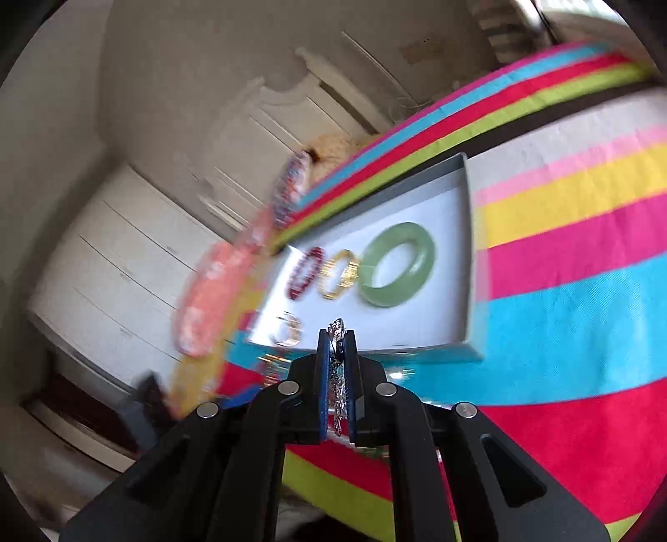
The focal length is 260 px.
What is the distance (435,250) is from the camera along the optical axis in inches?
7.46

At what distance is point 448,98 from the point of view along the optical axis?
0.36 m

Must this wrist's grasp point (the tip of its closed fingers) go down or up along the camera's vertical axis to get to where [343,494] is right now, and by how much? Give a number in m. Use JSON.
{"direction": "down", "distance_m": 0.117}

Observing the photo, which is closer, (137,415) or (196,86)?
(137,415)

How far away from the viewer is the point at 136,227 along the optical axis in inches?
71.94

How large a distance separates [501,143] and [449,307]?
0.19 m

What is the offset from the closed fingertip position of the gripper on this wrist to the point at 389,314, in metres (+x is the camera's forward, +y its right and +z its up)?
(0.075, 0.043, 0.006)

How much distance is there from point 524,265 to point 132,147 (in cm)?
272.5

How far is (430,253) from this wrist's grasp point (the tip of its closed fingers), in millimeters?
106

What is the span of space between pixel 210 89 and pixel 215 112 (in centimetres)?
16.3

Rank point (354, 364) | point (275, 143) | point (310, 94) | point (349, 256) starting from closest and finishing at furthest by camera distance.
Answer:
point (354, 364) → point (349, 256) → point (310, 94) → point (275, 143)

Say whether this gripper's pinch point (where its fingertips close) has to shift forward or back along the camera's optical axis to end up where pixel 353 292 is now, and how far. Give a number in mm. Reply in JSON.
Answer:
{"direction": "forward", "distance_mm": 130}

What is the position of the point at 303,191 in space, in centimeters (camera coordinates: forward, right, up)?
(99.8, -13.1, 34.4)

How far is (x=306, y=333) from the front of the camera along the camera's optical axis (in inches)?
11.08

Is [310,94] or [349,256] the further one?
[310,94]

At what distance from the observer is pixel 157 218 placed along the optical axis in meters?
1.99

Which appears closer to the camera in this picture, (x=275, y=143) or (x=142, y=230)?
(x=275, y=143)

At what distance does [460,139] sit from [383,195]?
137 mm

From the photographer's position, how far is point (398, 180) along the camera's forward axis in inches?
12.87

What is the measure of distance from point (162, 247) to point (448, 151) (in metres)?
2.47

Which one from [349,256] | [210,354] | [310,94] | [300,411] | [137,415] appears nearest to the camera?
[300,411]

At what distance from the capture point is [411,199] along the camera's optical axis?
0.844 ft

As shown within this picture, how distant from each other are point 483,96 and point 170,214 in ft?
8.52

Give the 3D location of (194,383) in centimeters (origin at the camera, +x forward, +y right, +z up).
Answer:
(107.8, -71.3, -54.1)

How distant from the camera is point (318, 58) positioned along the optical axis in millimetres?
816

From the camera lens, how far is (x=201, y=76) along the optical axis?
98.6 cm

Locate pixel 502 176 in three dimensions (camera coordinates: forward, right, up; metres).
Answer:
(0.185, 0.151, 0.091)
